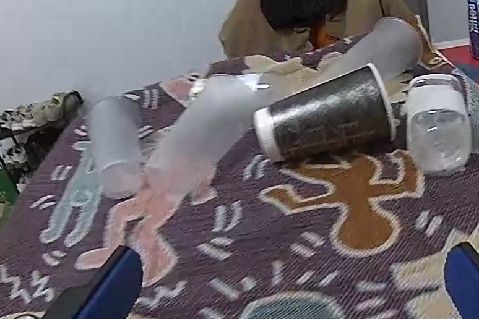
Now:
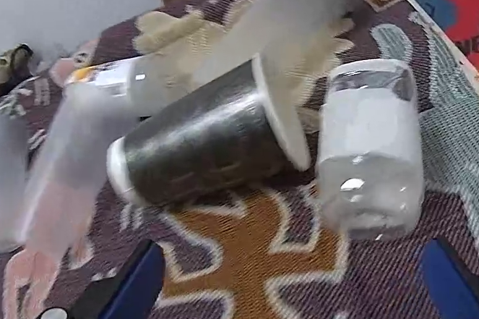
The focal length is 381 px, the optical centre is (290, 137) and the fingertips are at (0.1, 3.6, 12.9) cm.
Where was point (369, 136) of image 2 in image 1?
[441, 106]
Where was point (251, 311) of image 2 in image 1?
[360, 214]
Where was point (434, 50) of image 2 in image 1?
[469, 88]
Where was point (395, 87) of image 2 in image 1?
[451, 86]
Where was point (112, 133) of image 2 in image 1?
[242, 117]
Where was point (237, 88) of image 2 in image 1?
[360, 77]
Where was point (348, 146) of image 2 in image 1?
[429, 108]
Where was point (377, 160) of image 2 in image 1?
[450, 113]
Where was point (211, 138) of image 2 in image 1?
[342, 103]
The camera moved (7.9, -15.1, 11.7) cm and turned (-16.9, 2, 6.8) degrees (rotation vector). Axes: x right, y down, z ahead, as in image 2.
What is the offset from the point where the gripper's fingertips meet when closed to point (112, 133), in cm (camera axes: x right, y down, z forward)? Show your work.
Same point in image 1: (242, 117)
Lens distortion: large, but it mostly cancels out here
Without the rotation = (242, 117) rotated by (16.9, -2, -6.8) degrees = (216, 6)
Disparity in y = 6 - 133 = -127 px
Pixels from centre = 6 - 137 = -131 px
Depth = (focal length * move down - pixels from centre * move ahead) / disparity = (381 * (-15.1) - (-131) * 11.7) / (-127) = (-5753.1 - (-1532.7)) / (-127) = -4220.4 / (-127) = 33.2 cm
Right of the camera: about -16.8 cm
Down from the camera: about -0.3 cm
From the fingertips = (right, down, depth) - fingertips = (-16.8, -0.3, 33.2) - (0.1, 3.6, 12.9) = (-16.9, -3.9, 20.3) cm
Between the fingers? no
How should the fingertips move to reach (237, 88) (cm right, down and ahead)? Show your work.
Same point in image 1: (360, 77)
Lens distortion: small
Without the rotation = (360, 77) rotated by (16.9, -2, -6.8) degrees = (337, -55)
Disparity in y = -55 - 88 = -143 px
Pixels from centre = -55 - 137 = -192 px
Depth = (focal length * move down - pixels from centre * move ahead) / disparity = (381 * (-15.1) - (-192) * 11.7) / (-143) = (-5753.1 - (-2246.4)) / (-143) = -3506.7 / (-143) = 24.5 cm
Right of the camera = (x - centre x) * depth / focal length = (237 - 290) * 24.5 / 381 = -3.4 cm
Down from the camera = (y - centre y) * depth / focal length = (88 - 137) * 24.5 / 381 = -3.2 cm
From the fingertips = (right, down, depth) - fingertips = (-3.4, -3.2, 24.5) - (0.1, 3.6, 12.9) = (-3.5, -6.8, 11.6) cm
Between the fingers? no
